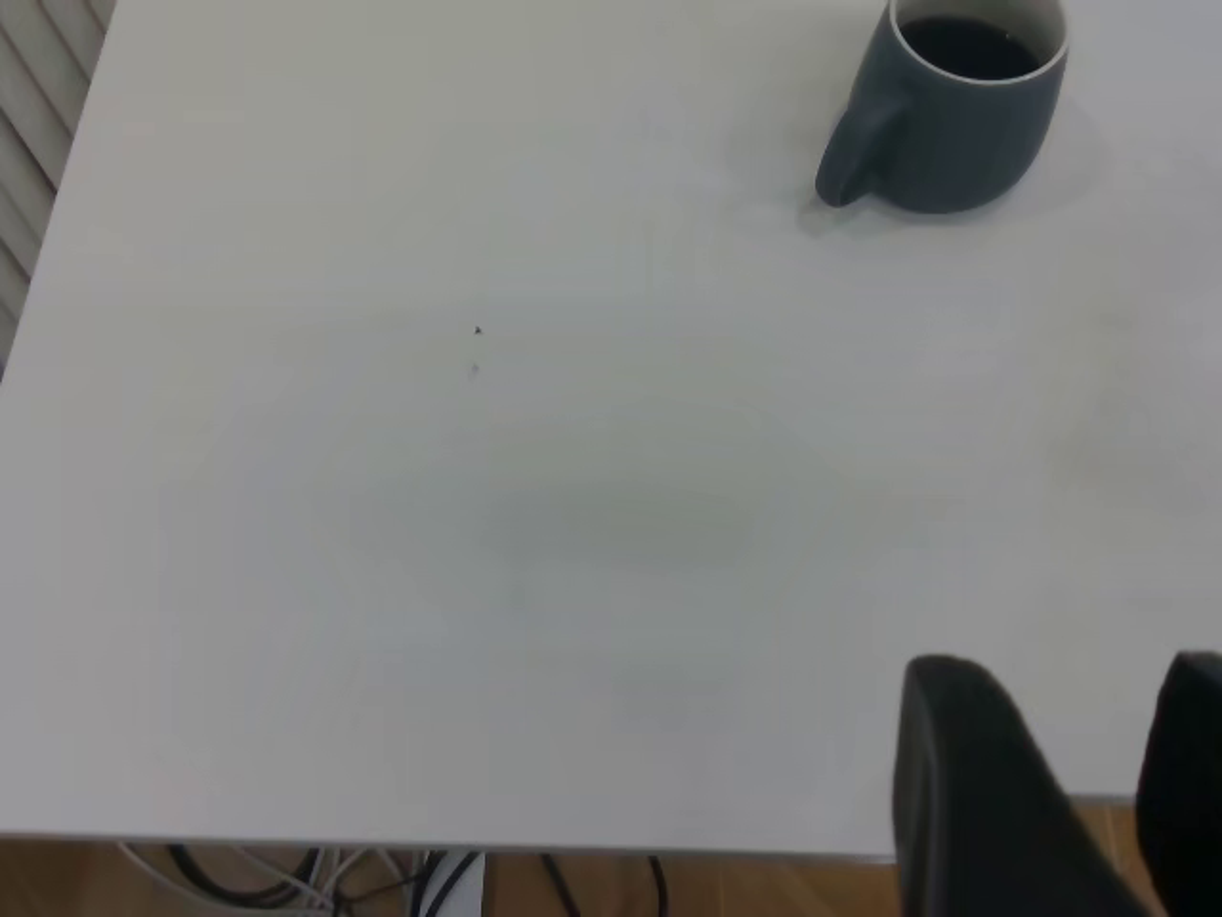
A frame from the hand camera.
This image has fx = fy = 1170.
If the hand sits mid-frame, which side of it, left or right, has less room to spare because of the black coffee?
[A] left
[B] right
B
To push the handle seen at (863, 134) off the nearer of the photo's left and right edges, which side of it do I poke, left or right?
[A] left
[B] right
A
